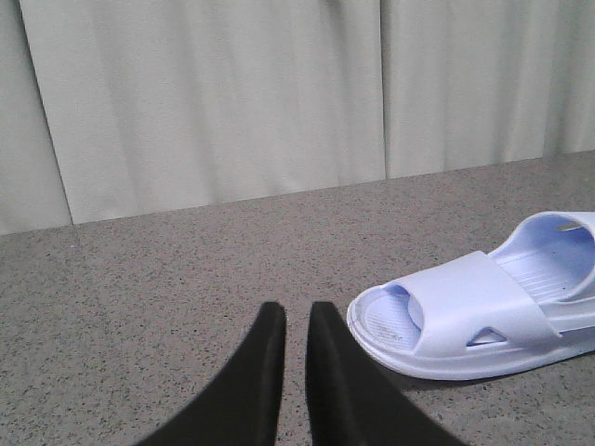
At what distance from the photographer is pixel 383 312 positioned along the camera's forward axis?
35.3 cm

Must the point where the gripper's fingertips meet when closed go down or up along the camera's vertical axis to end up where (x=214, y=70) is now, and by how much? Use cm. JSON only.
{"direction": "up", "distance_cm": 19.9}

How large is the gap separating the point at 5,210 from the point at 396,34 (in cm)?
53.6

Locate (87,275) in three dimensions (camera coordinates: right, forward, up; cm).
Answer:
(-22.1, 48.6, -7.5)

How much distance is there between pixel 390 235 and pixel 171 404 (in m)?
0.297

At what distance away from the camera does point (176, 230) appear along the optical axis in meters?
0.566

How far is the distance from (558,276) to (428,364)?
0.141 meters

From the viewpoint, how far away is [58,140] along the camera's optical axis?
0.541 meters

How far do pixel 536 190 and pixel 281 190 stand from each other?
13.44 inches

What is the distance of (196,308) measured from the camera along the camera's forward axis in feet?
1.391

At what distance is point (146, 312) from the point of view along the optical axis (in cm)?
42.2

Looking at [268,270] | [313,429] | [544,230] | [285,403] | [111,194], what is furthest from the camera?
[111,194]

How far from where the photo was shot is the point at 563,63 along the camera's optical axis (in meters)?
0.676

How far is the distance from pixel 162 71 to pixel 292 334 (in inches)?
13.91

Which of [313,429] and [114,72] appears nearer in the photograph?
[313,429]

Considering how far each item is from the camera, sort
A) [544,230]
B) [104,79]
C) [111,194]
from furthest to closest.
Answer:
[111,194]
[104,79]
[544,230]

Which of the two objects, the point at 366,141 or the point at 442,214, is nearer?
the point at 442,214

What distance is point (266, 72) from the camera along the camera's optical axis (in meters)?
0.581

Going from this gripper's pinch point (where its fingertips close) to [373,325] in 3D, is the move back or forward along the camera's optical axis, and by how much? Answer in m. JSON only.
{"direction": "forward", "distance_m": 0.223}

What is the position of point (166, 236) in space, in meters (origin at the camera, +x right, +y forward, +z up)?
(-0.158, 0.552, -0.038)

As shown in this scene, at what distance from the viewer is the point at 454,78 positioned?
64.7cm

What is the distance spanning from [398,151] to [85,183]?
421 mm

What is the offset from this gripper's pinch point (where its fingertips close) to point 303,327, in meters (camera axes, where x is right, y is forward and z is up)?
(0.005, 0.275, -0.072)

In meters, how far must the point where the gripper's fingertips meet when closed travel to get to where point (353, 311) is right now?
0.237

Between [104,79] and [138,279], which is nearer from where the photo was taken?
[138,279]

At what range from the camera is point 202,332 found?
0.394 metres

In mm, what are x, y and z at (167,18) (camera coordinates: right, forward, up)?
(-151, 535, 216)
